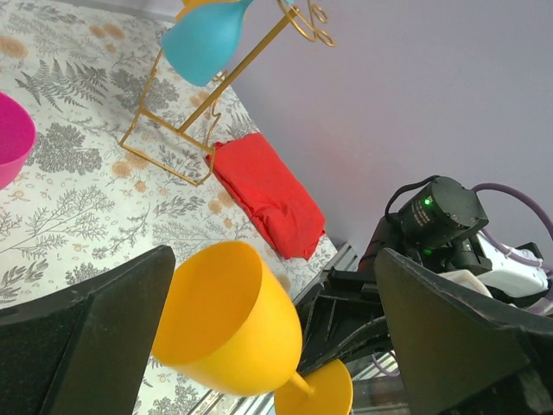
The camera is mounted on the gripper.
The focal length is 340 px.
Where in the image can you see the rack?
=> <259, 50>
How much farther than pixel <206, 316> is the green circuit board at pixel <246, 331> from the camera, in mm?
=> I'd need a view that shows the green circuit board, and this one doesn't.
